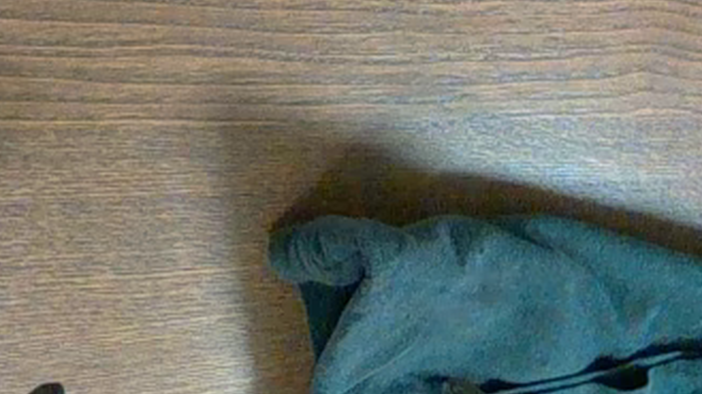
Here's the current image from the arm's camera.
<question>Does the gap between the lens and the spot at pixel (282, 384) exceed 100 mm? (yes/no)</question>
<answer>Yes.</answer>
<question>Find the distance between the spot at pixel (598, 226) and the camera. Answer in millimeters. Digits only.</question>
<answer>300</answer>
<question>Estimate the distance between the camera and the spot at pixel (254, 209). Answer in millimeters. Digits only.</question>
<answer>246</answer>
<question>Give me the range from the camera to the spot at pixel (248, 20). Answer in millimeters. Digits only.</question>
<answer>228</answer>
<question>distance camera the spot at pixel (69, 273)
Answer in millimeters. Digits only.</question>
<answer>228</answer>
